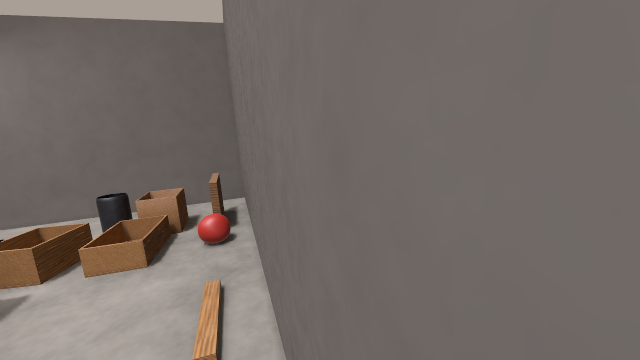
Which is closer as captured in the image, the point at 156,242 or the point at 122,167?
the point at 156,242

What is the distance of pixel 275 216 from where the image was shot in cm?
102.9

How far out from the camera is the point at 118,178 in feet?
13.569

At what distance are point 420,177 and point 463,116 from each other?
0.055m

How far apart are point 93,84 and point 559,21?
5104 millimetres

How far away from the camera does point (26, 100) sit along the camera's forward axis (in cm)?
369.5

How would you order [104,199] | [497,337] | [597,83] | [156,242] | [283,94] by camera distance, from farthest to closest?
[104,199], [156,242], [283,94], [497,337], [597,83]

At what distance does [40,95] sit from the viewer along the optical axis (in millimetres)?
3731

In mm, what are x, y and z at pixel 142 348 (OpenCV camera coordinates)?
(-895, 849, 1428)

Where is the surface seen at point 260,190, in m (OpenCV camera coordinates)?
(-0.319, 0.056, 1.517)

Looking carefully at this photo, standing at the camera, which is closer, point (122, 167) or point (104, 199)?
point (104, 199)

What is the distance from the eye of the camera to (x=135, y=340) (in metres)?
1.490

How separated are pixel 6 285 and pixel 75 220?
86.24 inches

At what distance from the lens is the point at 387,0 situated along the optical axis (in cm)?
21.3

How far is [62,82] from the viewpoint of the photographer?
3780 mm

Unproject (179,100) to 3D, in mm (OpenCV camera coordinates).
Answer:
(-2097, -1187, 4228)

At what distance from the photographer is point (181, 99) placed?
13.892 feet

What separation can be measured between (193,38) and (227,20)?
1717 mm

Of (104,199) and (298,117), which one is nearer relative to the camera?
(298,117)

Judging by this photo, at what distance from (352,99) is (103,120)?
15.943 ft

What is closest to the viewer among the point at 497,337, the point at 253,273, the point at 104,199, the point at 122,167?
the point at 497,337

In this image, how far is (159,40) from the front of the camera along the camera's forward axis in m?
4.043

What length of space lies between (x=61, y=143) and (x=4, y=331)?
3123 millimetres
